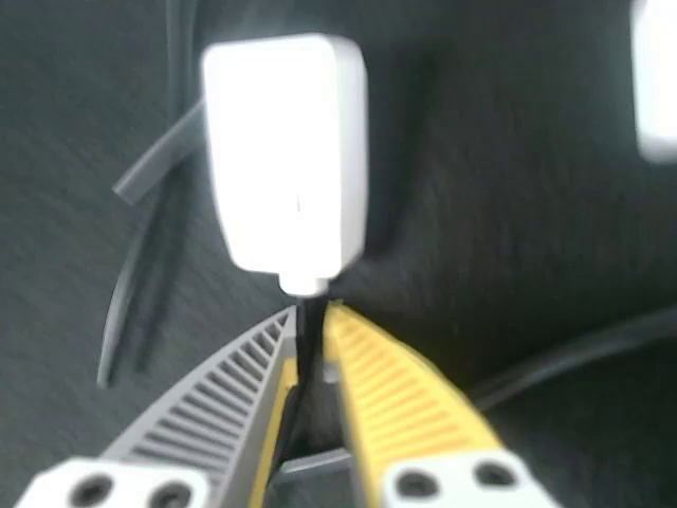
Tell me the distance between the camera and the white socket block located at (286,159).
Close to 8.7cm.
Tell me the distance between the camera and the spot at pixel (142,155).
I'd say 12.8cm.
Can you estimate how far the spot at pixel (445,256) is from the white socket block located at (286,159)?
I'd say 4.0cm.
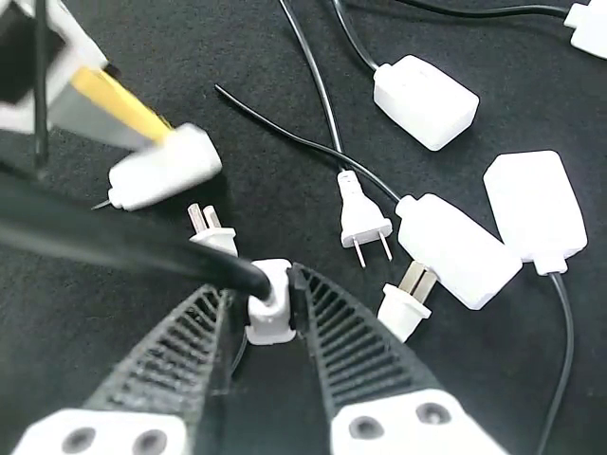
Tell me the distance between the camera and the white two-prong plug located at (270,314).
Close to 12.0cm.
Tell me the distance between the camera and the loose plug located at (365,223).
I'd say 19.9cm.
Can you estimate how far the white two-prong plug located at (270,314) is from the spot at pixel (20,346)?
I'd say 15.5cm.
